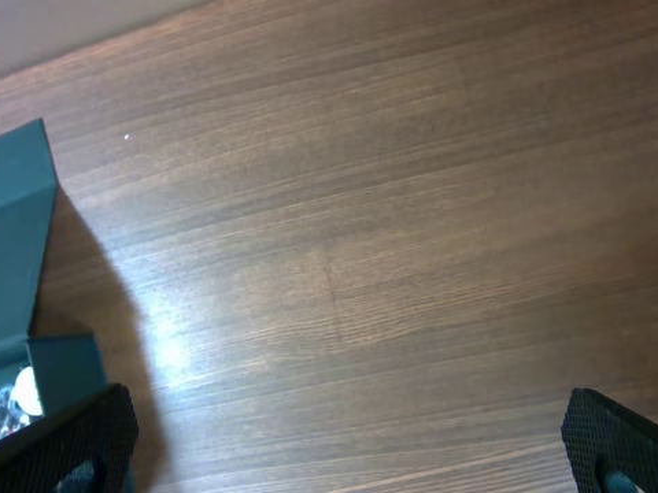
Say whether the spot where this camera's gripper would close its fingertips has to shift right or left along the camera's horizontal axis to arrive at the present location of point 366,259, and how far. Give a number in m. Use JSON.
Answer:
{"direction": "right", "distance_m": 0.031}

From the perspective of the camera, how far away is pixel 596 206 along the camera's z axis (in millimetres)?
384

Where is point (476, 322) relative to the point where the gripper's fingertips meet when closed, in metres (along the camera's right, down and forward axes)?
(0.128, 0.034, 0.297)

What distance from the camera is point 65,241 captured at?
47.5 centimetres

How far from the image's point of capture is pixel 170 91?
1.549ft

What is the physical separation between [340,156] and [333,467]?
0.289 metres

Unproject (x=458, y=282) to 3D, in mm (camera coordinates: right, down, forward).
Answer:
(118, 33, 399)

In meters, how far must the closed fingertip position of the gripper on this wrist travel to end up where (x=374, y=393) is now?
0.324

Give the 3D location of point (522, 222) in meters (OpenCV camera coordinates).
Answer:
(0.176, -0.022, 0.394)

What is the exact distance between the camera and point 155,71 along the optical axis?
478 mm

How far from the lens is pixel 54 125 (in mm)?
493

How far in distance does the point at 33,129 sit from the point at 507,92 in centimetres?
49.7

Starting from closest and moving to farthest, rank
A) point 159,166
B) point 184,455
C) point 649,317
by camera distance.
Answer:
1. point 649,317
2. point 184,455
3. point 159,166

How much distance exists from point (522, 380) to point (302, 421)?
0.201 metres

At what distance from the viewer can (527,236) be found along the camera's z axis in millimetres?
392

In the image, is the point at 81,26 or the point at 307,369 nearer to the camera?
the point at 307,369

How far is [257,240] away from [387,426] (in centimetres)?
21.1

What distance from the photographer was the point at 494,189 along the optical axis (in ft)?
1.318

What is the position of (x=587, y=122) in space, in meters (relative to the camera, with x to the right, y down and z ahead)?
(0.237, -0.114, 0.393)

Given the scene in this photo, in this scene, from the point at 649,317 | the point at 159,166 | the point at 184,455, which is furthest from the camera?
the point at 159,166

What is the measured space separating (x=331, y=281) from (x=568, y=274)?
0.699ft

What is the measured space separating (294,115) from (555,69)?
253mm

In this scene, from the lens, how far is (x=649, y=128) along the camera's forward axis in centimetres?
38.3

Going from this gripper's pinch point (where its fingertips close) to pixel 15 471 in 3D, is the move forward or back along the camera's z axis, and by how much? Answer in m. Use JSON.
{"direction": "back", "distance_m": 0.030}

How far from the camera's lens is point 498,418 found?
38.0cm

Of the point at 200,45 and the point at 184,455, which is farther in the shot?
the point at 200,45

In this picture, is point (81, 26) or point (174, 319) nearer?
point (174, 319)
